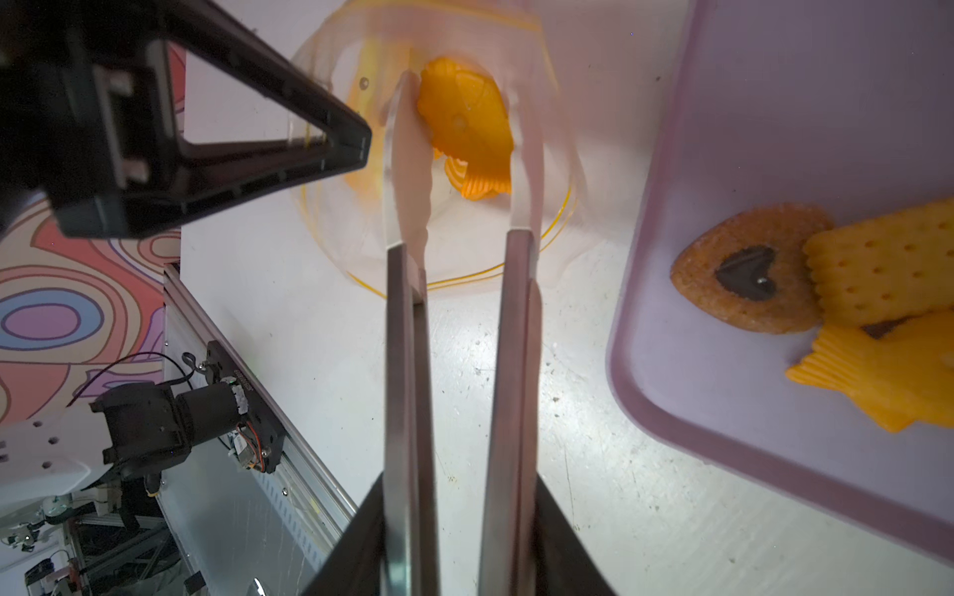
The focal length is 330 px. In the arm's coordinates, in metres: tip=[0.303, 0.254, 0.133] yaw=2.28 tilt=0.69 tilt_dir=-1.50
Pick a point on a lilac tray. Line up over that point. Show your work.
Lilac tray: pixel (774, 104)
Where the gripper would land: (581, 375)
Error right in the image ≈ 0.078 m
Error up in the image ≈ 0.124 m
Image right, in the arm's axes = (cos(yaw), sin(yaw)) = (cos(2.28), sin(2.28)) = (-0.651, 0.759)
Image up, in the arm's axes = (-sin(yaw), cos(yaw)) = (-0.759, -0.651)
Move = error right · image right + error up · image up = 0.078 · (-0.651, 0.759) + 0.124 · (-0.759, -0.651) = (-0.145, -0.022) m
New position = tip + move = (0.303, 0.254) + (-0.145, -0.022) = (0.158, 0.232) m
Distance to move = √((-0.145)² + (-0.022)²) = 0.147 m
Lined up already (within 0.02 m)? 0.147 ≥ 0.02, so no
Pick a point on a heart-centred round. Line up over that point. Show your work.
Heart-centred round: pixel (748, 273)
Where the gripper would land: (581, 375)
Error right in the image ≈ 0.072 m
Error up in the image ≈ 0.057 m
Image right, in the arm's axes = (cos(yaw), sin(yaw)) = (cos(2.28), sin(2.28)) = (-0.651, 0.759)
Image up, in the arm's axes = (-sin(yaw), cos(yaw)) = (-0.759, -0.651)
Move = error right · image right + error up · image up = 0.072 · (-0.651, 0.759) + 0.057 · (-0.759, -0.651) = (-0.090, 0.018) m
New position = tip + move = (0.303, 0.254) + (-0.090, 0.018) = (0.213, 0.272) m
Distance to move = √((-0.090)² + 0.018²) = 0.092 m
Lined up already (within 0.02 m)? 0.092 ≥ 0.02, so no
